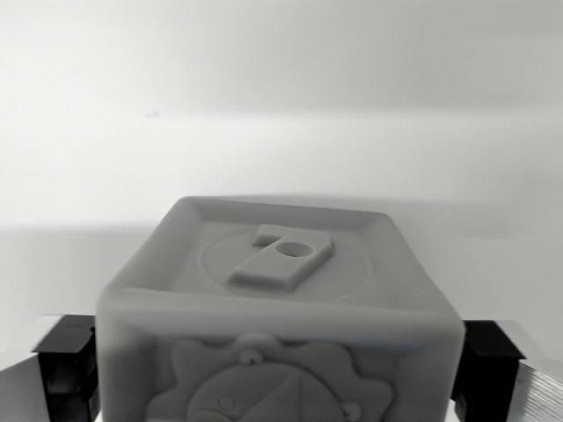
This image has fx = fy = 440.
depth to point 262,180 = 4.4 inches
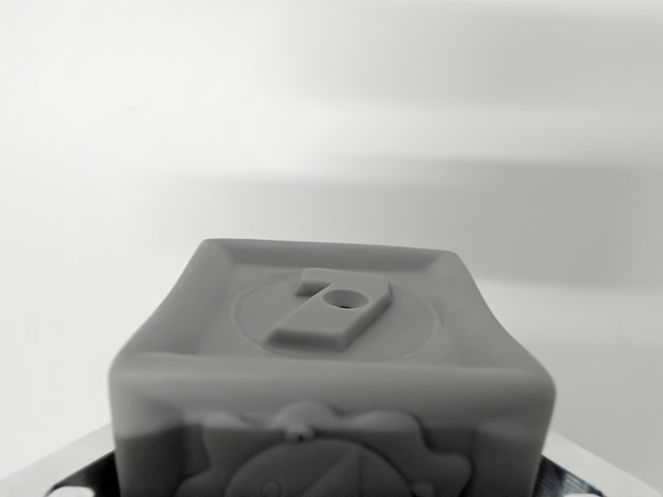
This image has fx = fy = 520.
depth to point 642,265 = 10.0 inches
